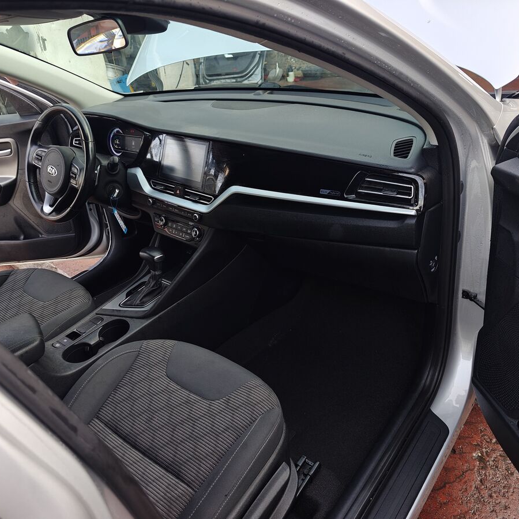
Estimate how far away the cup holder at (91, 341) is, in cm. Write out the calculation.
Opposite edges: (66, 361), (127, 321)
Actual size ≈ 20.0 cm
Apparent size = √((127 − 66)² + (361 − 321)²) = 73 px
Focal length ≈ 460 px
Distance from the camera = focal length × actual size ÷ apparent size = 460 × 20.0 ÷ 73 = 126.0 cm
